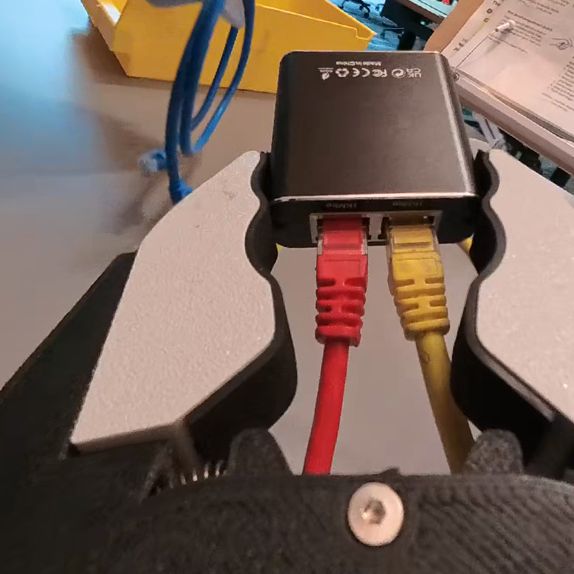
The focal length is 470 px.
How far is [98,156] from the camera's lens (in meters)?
0.360

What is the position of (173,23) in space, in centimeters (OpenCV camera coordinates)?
(-10.8, -25.6, 43.7)

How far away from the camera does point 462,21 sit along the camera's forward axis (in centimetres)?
48.1

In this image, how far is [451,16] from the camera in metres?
0.490

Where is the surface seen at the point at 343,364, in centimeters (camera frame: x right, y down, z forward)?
(1.3, 1.5, 10.6)

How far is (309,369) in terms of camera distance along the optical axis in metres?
0.272

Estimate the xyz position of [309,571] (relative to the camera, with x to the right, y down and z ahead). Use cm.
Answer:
(0.3, 2.6, 5.3)

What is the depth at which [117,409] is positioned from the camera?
0.243ft

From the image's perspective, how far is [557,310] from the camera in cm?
7.4

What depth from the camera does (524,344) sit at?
0.071 m

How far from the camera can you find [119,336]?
0.273 feet

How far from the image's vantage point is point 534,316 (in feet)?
0.242
